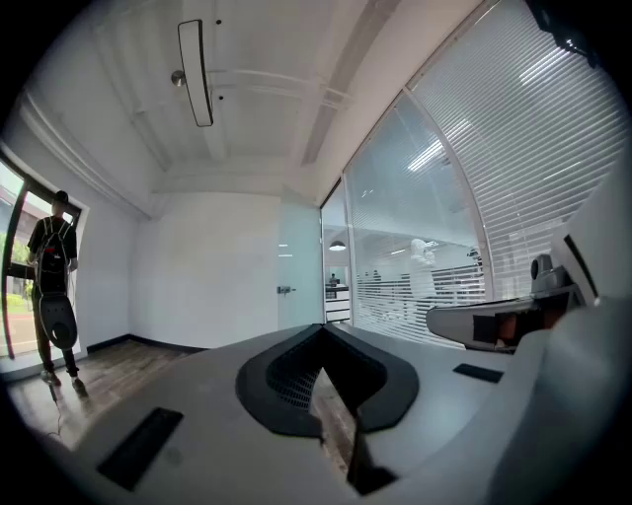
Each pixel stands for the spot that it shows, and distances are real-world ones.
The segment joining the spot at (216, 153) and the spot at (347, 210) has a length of 2.46 m.
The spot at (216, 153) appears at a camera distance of 2.01 m.
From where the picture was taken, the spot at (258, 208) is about 2.23 m away.
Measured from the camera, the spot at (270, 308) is 2.03 m away.
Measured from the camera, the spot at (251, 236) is 2.13 m away.
